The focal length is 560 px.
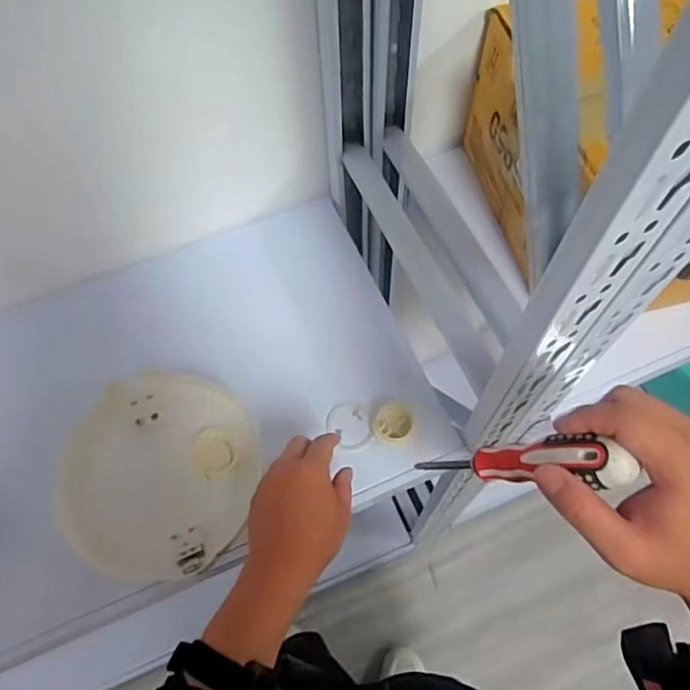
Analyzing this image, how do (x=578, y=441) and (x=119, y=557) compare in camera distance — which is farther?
(x=119, y=557)

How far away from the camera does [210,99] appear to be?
2.362ft

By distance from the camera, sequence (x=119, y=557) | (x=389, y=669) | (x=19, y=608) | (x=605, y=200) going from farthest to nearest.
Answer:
(x=389, y=669)
(x=19, y=608)
(x=119, y=557)
(x=605, y=200)

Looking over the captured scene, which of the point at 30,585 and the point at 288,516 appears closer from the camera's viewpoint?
the point at 288,516

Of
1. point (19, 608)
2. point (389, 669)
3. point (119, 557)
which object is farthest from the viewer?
point (389, 669)

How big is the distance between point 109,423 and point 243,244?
0.313m

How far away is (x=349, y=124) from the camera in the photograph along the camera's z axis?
70.7cm

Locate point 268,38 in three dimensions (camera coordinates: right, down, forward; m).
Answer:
(-0.093, -0.372, 0.690)

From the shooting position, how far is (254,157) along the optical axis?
2.521 feet

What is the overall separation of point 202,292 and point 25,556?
1.287 feet

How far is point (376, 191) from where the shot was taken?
68.4cm

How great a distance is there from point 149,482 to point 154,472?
12 millimetres

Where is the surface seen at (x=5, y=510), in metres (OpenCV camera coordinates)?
(-0.412, 0.201, 0.683)

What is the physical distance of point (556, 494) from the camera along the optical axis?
32.8 cm

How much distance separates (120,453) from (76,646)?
4.495 ft

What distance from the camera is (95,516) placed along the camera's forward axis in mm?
567

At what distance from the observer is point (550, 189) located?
1.121 ft

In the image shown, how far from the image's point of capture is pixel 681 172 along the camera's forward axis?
0.257m

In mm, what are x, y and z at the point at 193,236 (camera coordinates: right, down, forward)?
(-211, -150, 788)

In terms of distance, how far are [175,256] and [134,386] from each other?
22.5 centimetres

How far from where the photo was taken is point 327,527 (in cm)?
47.6

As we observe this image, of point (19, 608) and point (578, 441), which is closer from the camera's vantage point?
point (578, 441)

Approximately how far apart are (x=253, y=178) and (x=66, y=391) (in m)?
0.374
